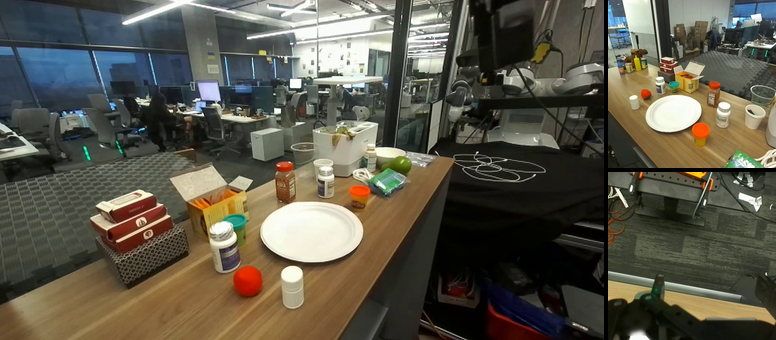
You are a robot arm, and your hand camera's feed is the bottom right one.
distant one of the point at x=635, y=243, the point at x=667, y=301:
point at x=635, y=243
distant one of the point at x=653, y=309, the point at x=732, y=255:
point at x=732, y=255
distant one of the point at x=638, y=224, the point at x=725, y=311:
point at x=638, y=224
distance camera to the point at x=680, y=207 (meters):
1.48
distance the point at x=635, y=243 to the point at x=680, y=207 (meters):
0.52
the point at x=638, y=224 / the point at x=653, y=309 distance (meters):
1.50
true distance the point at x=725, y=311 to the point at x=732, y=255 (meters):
1.13
